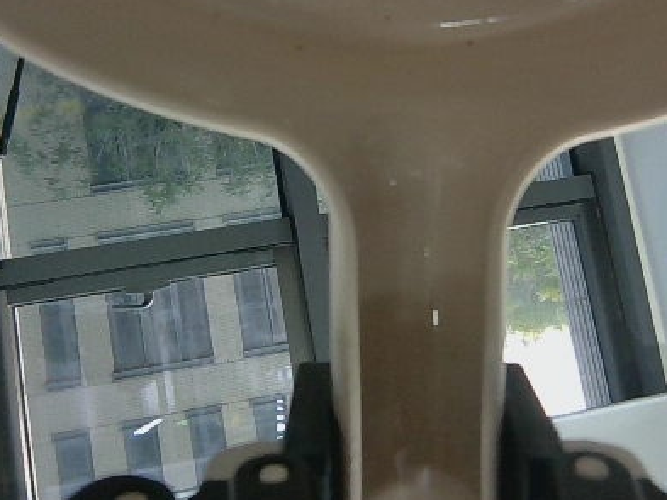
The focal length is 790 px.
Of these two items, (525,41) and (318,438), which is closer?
(318,438)

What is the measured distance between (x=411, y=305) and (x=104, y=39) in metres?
0.07

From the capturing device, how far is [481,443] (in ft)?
0.42

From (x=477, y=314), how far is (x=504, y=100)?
4.0cm

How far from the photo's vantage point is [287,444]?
0.382 feet

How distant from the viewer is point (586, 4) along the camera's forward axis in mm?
164

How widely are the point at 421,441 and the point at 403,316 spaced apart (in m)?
0.02

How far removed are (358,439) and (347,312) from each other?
0.02 meters

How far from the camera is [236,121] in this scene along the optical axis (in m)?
0.14

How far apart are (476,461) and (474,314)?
2.4 centimetres

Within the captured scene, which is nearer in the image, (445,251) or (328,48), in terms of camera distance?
(445,251)

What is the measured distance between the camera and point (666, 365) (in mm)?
2003

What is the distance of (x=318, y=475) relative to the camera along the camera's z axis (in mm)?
113

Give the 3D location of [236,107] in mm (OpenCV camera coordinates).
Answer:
(-17, -25, 138)

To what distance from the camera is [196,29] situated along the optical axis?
15.2cm

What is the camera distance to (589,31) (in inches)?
6.12

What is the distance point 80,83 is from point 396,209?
0.06 metres

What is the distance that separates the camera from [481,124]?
13.6cm

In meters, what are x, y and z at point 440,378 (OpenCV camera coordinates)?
(0.018, 0.021, 0.130)

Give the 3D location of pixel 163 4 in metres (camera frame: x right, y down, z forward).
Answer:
(-0.034, -0.049, 0.155)

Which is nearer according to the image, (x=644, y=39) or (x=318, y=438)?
(x=318, y=438)
